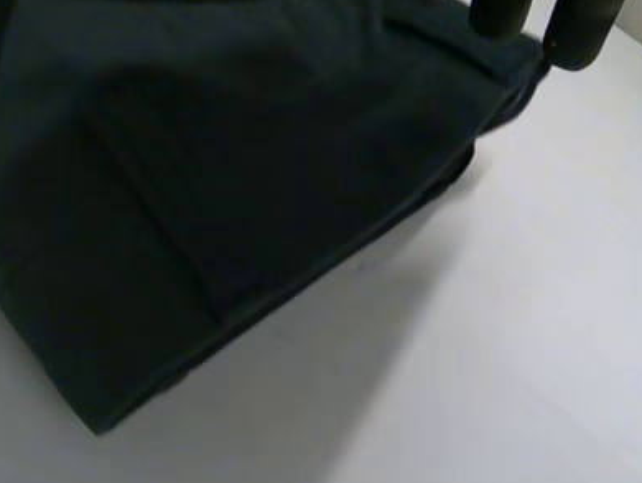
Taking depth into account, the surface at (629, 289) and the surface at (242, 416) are 199 millimeters apart.
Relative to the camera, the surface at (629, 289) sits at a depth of 281 millimeters.
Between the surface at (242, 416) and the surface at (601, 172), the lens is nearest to the surface at (242, 416).
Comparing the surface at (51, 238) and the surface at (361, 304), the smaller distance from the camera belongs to the surface at (51, 238).
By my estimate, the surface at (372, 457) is 163 millimeters from the camera.
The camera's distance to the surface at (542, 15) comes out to 540 millimeters.
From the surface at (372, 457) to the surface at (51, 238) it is 97 millimeters.
